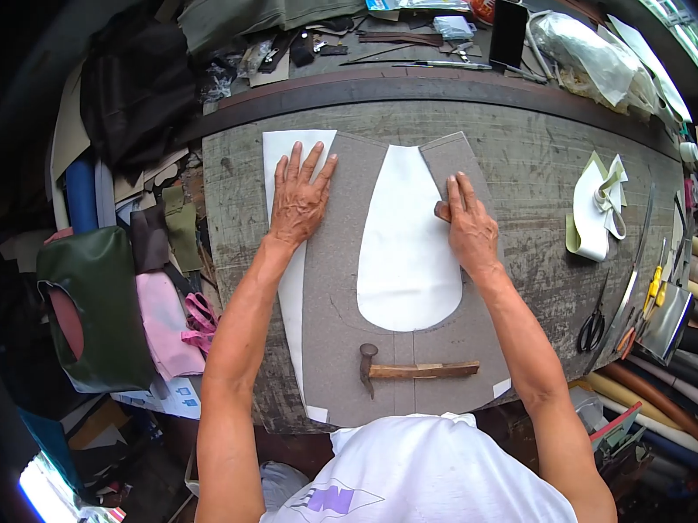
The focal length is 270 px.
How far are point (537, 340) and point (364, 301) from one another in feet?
0.95

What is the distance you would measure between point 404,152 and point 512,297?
0.29 meters

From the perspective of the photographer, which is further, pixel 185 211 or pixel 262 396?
pixel 262 396

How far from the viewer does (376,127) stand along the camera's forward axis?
1.328ft

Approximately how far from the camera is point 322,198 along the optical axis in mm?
409

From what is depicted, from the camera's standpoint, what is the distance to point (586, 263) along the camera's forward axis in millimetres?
419

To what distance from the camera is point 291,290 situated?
1.508 feet

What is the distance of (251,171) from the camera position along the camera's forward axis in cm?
42.8

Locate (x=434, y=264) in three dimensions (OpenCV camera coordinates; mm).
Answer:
(145, 5, 440)

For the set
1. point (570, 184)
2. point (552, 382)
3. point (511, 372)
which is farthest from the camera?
point (570, 184)

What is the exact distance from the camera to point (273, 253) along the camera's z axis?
37.4cm

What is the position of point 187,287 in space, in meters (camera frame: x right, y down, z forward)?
(-0.338, 0.048, 0.482)

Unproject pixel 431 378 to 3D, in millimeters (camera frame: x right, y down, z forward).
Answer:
(161, 233, 480)

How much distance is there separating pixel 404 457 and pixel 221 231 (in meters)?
0.46

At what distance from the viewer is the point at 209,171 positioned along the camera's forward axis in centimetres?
42.9

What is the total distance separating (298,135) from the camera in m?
0.41

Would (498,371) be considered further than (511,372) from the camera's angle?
Yes

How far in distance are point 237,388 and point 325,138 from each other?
0.40 metres

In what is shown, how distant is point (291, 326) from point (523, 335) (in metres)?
0.39

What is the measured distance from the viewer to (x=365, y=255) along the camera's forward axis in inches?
17.59

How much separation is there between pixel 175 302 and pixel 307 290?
11.19 inches

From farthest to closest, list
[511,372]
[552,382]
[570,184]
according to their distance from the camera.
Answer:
1. [570,184]
2. [511,372]
3. [552,382]

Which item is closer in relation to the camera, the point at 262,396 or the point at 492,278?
the point at 492,278
